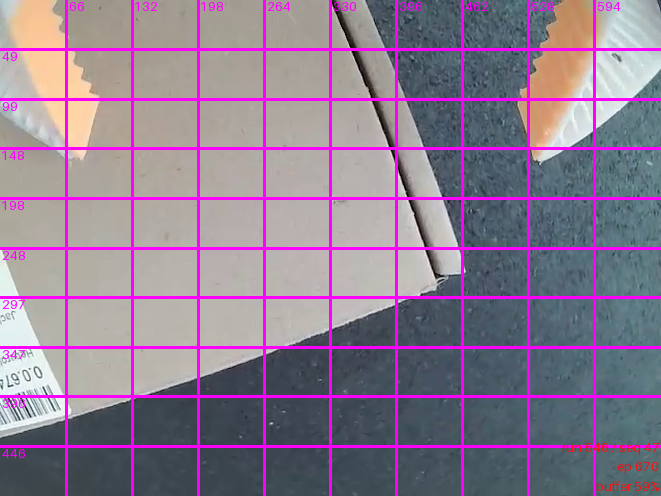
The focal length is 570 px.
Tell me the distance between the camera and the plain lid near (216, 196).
11.6 centimeters
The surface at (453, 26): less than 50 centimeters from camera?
yes
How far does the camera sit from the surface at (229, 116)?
11.4 centimeters
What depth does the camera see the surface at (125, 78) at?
11.2 centimeters
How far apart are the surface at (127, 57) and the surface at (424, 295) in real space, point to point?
14.8 centimeters
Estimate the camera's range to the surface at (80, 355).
12.0 centimeters
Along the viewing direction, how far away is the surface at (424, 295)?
21.6 centimeters
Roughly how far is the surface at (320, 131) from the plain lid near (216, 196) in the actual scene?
2.5 centimeters
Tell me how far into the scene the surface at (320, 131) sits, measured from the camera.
11.5 centimeters
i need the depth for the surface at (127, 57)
11.1 centimeters
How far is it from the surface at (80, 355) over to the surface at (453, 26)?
17.2 centimeters
